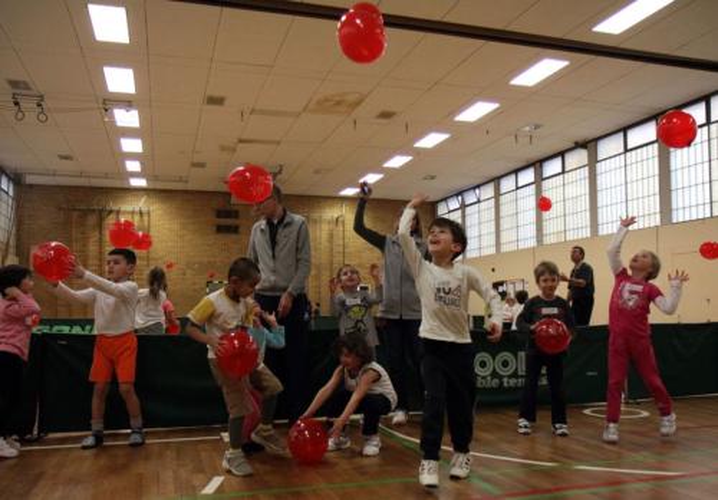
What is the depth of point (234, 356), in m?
3.605
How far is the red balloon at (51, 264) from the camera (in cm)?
410.9
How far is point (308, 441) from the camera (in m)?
3.865
